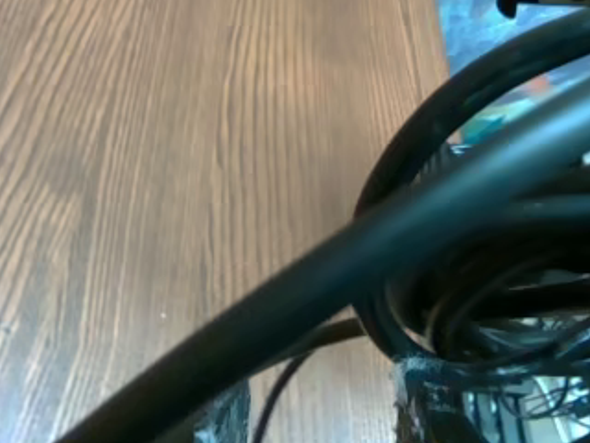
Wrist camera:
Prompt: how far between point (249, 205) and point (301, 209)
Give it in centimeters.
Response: Close to 4.6 centimetres.

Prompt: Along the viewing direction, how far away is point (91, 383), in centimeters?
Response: Approximately 38.4 centimetres.

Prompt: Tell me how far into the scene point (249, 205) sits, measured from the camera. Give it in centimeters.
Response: Estimated at 49.0 centimetres.

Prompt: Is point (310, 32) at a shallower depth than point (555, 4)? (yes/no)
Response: no

